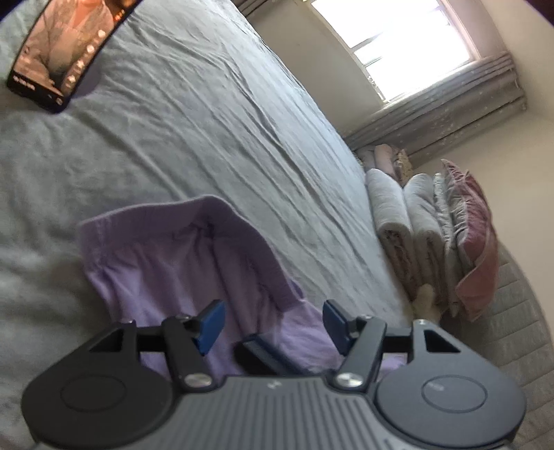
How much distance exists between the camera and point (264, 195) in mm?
330

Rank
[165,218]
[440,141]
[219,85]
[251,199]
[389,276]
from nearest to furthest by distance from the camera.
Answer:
1. [165,218]
2. [251,199]
3. [219,85]
4. [389,276]
5. [440,141]

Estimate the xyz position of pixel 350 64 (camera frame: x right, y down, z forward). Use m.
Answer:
(0.707, -1.643, 1.868)

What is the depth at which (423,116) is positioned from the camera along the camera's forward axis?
1.922 m

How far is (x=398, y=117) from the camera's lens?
1965 mm

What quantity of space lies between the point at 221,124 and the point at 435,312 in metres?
1.074

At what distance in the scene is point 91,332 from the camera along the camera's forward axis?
0.345 feet

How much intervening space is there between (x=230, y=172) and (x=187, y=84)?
0.150 meters

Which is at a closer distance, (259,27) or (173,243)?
(173,243)

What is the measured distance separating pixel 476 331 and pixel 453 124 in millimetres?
2059

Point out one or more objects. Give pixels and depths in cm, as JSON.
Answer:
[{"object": "bed", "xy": [194, 103], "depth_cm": 28.6}]

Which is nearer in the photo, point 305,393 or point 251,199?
point 305,393

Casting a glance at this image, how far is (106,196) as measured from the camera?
0.144 metres

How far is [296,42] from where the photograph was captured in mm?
1796

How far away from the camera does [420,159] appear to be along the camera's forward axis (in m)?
2.230

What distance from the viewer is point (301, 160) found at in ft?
1.740

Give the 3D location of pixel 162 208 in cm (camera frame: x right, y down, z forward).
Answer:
(-6.8, -2.2, 14.7)

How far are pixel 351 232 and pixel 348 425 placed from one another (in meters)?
0.586
